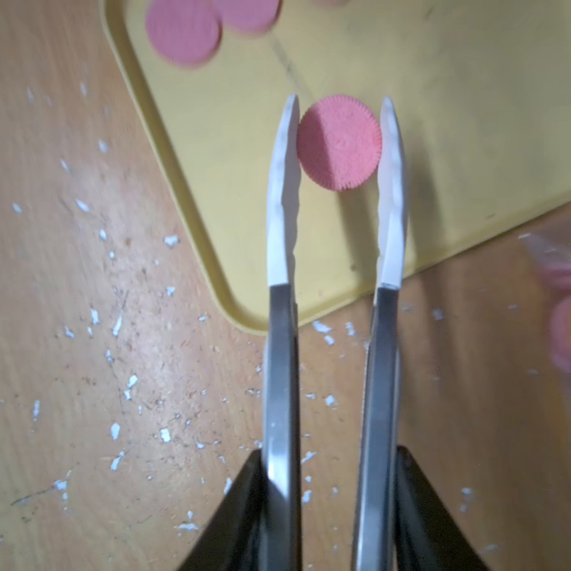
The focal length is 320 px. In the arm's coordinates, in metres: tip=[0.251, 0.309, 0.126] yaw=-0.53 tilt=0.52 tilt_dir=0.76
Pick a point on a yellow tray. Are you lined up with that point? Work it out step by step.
Yellow tray: at (501, 76)
Spot straight below the gripper: (294, 371)
Offset right in the picture ≈ 0.144 m
Offset up in the picture ≈ 0.195 m
Picture right, in the arm's axes = (cos(yaw), sin(yaw)) = (cos(-0.53), sin(-0.53)) = (0.863, -0.506)
Picture up, in the arm's axes = (-sin(yaw), cos(yaw)) = (0.506, 0.863)
Move = offset right × picture right + offset up × picture up = 0.144 × (0.863, -0.506) + 0.195 × (0.506, 0.863) = (0.223, 0.095) m
Target = tip + move = (0.251, 0.309) + (0.223, 0.095) = (0.474, 0.404) m
Length of the move = √(0.223² + 0.095²) = 0.242 m
Lined up (within 0.02 m)? 0.242 ≥ 0.02, so no
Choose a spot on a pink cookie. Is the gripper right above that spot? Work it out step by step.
Pink cookie: at (339, 135)
Spot straight below the gripper: (294, 371)
Offset right in the picture ≈ 0.011 m
Offset up in the picture ≈ 0.108 m
Picture right, in the arm's axes = (cos(yaw), sin(yaw)) = (cos(-0.53), sin(-0.53)) = (0.863, -0.506)
Picture up, in the arm's axes = (-sin(yaw), cos(yaw)) = (0.506, 0.863)
Move = offset right × picture right + offset up × picture up = 0.011 × (0.863, -0.506) + 0.108 × (0.506, 0.863) = (0.064, 0.088) m
Target = tip + move = (0.251, 0.309) + (0.064, 0.088) = (0.315, 0.397) m
Length of the move = √(0.064² + 0.088²) = 0.109 m
Lined up (within 0.02 m)? 0.109 ≥ 0.02, so no
